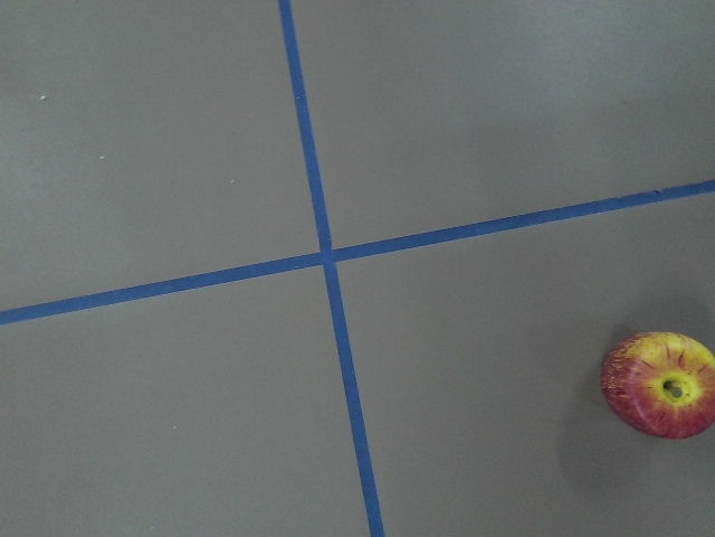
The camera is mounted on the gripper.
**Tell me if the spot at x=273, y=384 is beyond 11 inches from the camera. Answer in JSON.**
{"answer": true}

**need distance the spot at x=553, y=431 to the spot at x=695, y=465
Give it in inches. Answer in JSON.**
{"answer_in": 4.3}

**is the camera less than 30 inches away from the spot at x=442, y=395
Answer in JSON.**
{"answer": true}

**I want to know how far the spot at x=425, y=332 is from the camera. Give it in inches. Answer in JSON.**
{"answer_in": 15.4}

